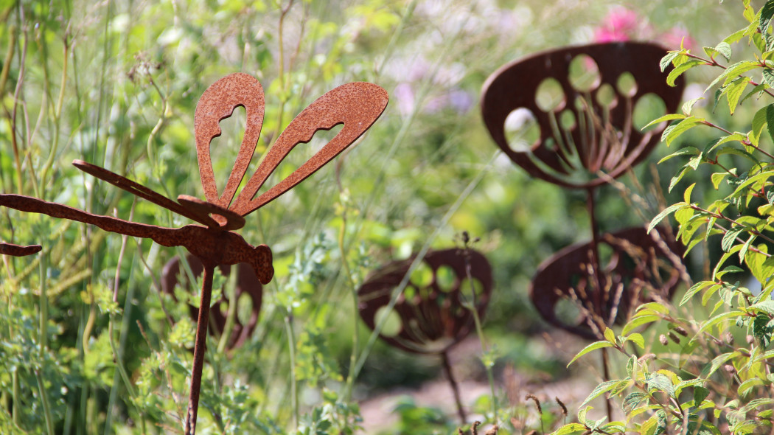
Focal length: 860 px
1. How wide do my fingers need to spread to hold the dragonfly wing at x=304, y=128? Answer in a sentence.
It measures about 42 mm.
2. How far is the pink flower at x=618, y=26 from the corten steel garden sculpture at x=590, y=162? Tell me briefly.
~675 mm
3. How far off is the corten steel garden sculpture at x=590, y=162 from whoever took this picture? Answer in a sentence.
It's about 977 mm away.
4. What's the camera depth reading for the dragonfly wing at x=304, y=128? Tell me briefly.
Roughly 668 mm.
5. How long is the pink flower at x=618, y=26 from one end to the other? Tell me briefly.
87 mm.
